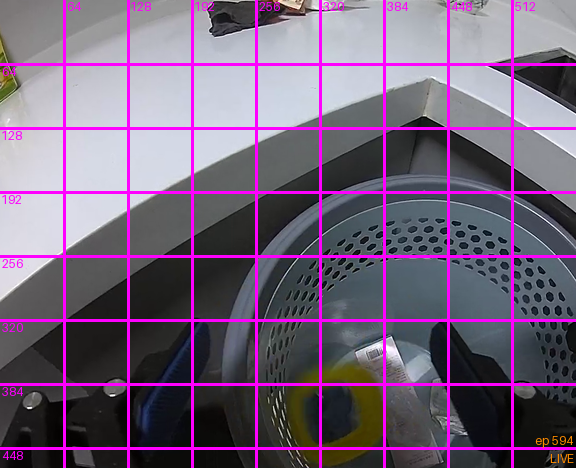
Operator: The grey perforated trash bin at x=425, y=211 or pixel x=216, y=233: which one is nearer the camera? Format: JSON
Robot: {"value": "pixel x=216, y=233"}
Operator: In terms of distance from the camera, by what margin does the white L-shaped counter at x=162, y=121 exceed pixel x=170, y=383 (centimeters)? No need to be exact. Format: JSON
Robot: {"value_cm": 10}
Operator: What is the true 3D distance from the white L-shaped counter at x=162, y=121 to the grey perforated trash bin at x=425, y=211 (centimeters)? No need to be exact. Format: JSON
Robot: {"value_cm": 20}
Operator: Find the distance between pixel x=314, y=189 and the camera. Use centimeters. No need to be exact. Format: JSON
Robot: {"value_cm": 22}
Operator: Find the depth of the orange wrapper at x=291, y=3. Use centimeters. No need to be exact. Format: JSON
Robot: {"value_cm": 36}
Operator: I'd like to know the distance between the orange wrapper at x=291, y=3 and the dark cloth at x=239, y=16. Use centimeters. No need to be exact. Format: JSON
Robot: {"value_cm": 9}
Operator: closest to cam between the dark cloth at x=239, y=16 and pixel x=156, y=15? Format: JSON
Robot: {"value": "dark cloth at x=239, y=16"}
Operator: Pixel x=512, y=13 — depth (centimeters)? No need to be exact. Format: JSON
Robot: {"value_cm": 47}
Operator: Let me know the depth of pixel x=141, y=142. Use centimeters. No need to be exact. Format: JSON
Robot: {"value_cm": 17}
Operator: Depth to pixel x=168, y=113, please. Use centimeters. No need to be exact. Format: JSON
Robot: {"value_cm": 19}
